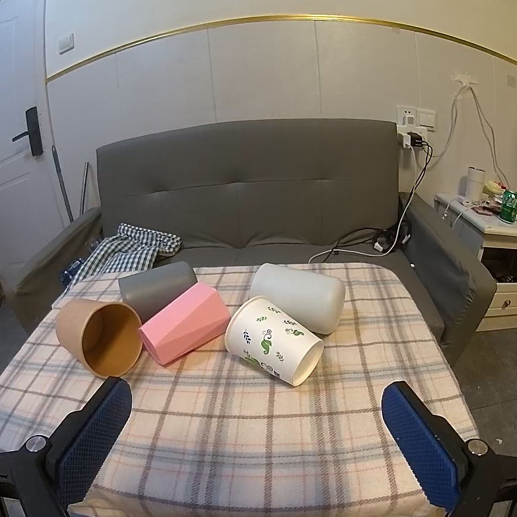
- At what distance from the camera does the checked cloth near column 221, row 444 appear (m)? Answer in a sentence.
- The camera is separated from the checked cloth near column 221, row 444 by 0.242 meters.
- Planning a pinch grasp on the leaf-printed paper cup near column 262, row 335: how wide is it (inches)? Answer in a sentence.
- The span of the leaf-printed paper cup near column 262, row 335 from edge to edge is 2.3 inches.
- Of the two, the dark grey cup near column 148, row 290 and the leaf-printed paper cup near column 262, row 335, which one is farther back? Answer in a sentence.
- Given the dark grey cup near column 148, row 290 and the leaf-printed paper cup near column 262, row 335, the farther one from the lens is the dark grey cup.
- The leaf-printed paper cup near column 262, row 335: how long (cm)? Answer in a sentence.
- The real-world length of the leaf-printed paper cup near column 262, row 335 comes to approximately 9.9 centimeters.
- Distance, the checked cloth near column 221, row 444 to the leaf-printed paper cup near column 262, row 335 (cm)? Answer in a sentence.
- The 3D distance between the checked cloth near column 221, row 444 and the leaf-printed paper cup near column 262, row 335 comes to 10.9 centimeters.
